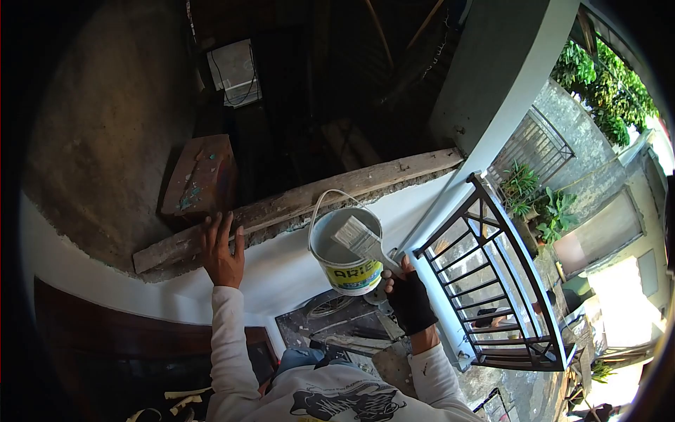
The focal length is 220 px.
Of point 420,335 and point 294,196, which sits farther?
point 294,196

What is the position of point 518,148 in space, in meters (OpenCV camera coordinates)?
(2.952, -1.317, 2.798)

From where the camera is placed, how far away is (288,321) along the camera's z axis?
2.009 metres

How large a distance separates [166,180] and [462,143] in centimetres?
116.5

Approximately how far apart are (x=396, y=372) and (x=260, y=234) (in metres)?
0.499

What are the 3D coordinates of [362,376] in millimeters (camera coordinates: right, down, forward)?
(24, 323, 373)

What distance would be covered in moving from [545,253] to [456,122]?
12.705 feet

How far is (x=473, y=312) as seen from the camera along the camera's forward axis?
2.158m

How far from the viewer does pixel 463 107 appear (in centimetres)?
56.1

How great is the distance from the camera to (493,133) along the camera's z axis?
54.8 centimetres

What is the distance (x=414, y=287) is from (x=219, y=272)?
0.423m

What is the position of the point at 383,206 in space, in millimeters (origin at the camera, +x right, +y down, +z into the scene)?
(105, -52, 689)

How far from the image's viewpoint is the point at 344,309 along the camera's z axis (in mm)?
2085

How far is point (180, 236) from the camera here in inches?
16.04

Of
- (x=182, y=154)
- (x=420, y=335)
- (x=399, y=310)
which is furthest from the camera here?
(x=182, y=154)

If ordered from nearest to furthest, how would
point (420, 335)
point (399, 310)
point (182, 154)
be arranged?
point (420, 335)
point (399, 310)
point (182, 154)

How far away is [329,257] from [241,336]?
1.188ft

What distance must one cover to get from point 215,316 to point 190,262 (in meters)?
0.211

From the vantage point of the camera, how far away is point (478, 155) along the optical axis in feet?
2.165

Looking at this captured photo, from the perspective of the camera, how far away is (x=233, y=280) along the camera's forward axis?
1.331 ft

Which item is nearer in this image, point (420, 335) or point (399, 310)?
point (420, 335)

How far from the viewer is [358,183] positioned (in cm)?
53.7

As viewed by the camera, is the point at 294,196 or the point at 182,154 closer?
the point at 294,196
